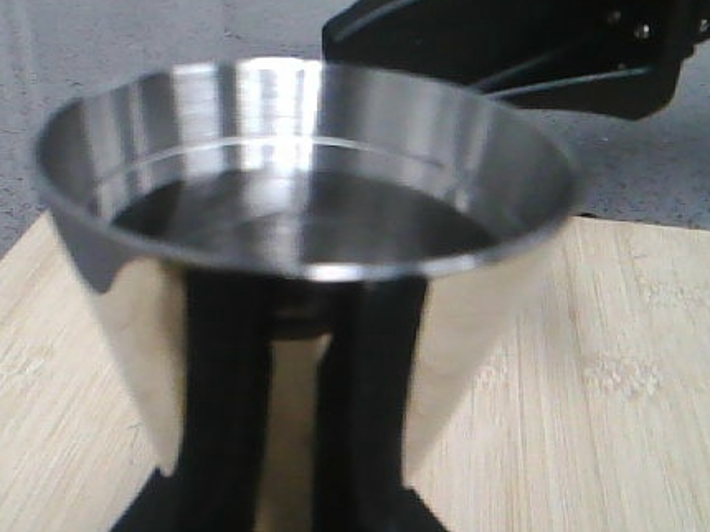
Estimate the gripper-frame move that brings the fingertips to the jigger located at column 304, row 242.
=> 0.1 inches to the right, then 1.6 inches up, then 0.3 inches back
